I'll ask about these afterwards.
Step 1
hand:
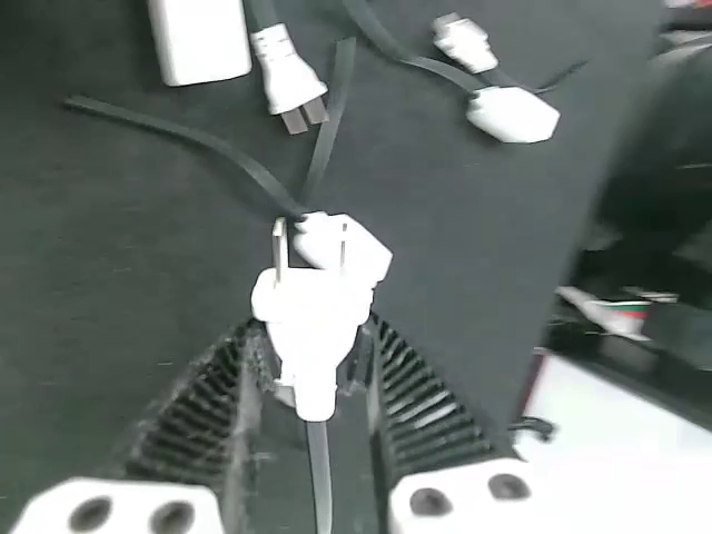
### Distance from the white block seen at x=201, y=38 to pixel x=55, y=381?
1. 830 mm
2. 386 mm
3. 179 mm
3

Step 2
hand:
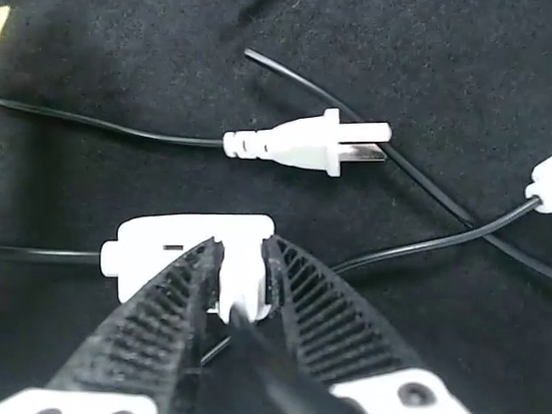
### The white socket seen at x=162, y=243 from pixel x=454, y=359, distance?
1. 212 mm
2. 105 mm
2

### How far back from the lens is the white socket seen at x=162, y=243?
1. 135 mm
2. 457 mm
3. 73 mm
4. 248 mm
1

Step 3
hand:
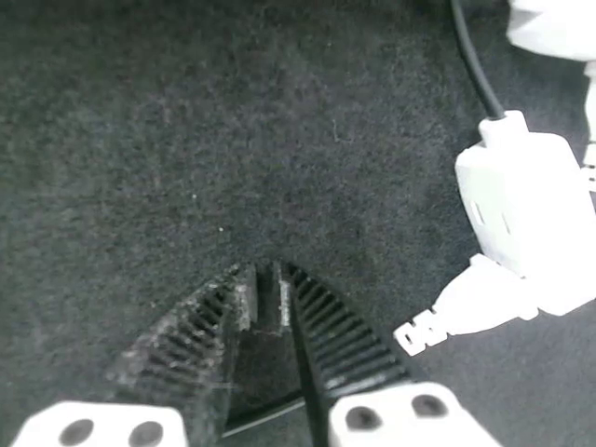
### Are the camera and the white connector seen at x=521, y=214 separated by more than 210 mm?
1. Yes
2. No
2

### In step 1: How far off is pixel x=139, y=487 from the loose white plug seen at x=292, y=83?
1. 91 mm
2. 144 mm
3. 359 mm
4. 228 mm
4

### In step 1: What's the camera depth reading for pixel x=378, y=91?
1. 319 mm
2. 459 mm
1

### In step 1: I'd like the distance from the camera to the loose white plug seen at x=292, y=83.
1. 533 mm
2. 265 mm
2

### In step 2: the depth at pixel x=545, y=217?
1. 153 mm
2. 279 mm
1

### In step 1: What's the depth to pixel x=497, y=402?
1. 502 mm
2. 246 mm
1

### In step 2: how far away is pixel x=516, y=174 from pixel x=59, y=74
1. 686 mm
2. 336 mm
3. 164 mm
3

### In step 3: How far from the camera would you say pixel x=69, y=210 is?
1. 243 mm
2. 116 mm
2

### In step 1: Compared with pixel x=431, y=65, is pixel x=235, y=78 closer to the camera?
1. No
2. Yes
2

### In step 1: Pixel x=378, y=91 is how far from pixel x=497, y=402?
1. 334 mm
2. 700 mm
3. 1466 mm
1

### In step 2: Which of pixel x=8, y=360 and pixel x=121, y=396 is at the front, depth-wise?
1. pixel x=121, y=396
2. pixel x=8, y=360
1

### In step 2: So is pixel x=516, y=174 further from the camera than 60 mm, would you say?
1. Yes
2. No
1

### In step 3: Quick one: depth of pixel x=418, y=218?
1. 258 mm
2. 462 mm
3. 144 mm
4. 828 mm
3

